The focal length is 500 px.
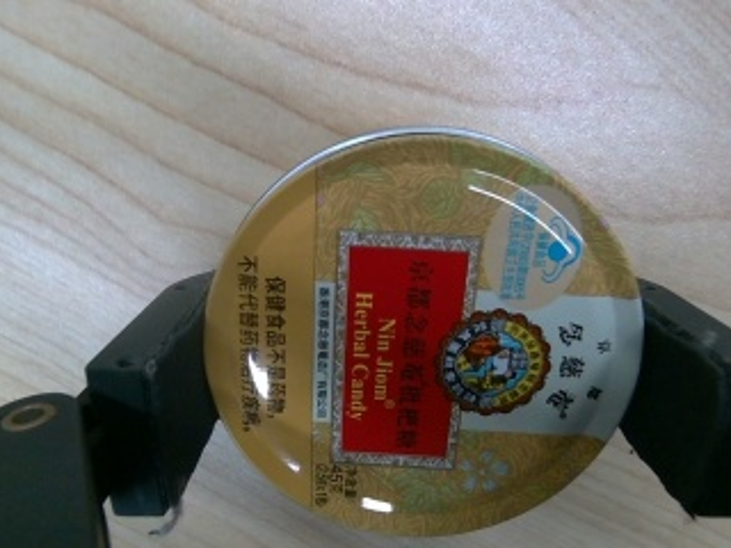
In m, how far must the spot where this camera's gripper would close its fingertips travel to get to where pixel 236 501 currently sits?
0.06

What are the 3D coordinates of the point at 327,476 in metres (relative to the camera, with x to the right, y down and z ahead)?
(-0.006, 0.030, 0.075)

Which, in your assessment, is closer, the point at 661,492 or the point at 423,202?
the point at 423,202

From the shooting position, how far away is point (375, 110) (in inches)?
3.53

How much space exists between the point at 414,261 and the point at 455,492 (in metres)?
0.04

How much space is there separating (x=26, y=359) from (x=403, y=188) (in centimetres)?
9.4

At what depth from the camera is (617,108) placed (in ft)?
0.29

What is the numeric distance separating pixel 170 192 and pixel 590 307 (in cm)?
7.6

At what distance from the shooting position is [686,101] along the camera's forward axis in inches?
3.45

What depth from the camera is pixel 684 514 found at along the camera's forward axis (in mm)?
113

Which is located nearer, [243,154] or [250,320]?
[250,320]

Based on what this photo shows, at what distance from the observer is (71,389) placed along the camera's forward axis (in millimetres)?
108

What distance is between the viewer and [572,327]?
0.07m

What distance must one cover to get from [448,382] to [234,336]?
0.100ft

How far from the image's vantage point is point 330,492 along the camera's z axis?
3.03 inches

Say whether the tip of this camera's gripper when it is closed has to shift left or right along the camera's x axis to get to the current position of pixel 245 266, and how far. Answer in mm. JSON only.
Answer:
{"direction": "left", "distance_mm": 25}

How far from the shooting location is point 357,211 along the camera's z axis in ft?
0.21

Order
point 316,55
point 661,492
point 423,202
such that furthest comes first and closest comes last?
1. point 661,492
2. point 316,55
3. point 423,202

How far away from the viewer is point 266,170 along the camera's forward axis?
0.306 ft

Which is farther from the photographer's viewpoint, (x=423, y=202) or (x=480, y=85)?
(x=480, y=85)

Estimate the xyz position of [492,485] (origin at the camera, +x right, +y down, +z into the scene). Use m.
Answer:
(0.019, 0.032, 0.074)

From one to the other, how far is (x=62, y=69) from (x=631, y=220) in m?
0.11

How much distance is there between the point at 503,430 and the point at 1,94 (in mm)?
105

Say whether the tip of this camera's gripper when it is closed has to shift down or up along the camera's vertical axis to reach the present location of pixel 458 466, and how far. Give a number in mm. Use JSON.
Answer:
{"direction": "down", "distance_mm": 23}

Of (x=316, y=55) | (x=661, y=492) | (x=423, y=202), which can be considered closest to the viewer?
(x=423, y=202)

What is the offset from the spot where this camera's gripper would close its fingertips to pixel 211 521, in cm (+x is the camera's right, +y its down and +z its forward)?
(-4.6, 5.2, 0.5)

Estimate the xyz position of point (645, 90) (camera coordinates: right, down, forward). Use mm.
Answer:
(50, -33, 87)
